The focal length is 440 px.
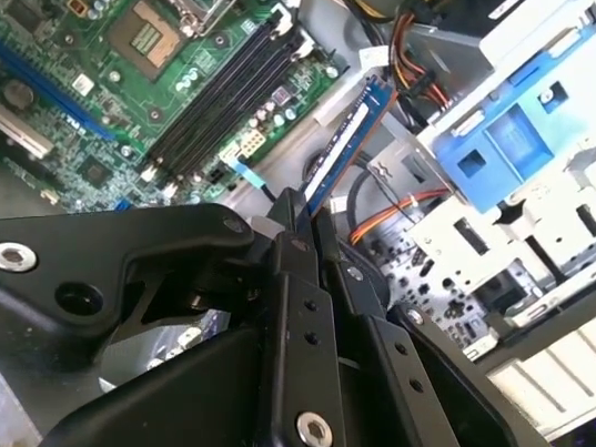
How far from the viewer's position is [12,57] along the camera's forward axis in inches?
12.17

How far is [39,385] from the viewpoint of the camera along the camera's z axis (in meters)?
0.061

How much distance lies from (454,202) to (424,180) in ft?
0.354

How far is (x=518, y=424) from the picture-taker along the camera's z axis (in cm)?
8.8

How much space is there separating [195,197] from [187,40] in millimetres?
120

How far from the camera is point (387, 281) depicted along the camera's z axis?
38.3cm

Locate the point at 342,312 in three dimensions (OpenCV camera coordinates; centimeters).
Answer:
(1.1, 2.2, 10.8)

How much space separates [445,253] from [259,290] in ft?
0.522

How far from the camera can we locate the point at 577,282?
0.818ft

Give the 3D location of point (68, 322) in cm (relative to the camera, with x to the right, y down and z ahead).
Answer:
(-3.3, 1.4, 6.2)

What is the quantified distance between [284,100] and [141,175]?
12.6 centimetres

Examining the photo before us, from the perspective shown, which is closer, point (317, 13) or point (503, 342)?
point (503, 342)

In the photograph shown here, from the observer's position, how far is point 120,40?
1.024 ft

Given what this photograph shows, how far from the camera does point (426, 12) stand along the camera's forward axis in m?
0.261

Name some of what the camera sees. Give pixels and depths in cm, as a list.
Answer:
- ram [343,146]: 14.9 cm

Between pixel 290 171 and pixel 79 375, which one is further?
pixel 290 171

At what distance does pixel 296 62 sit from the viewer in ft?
1.073
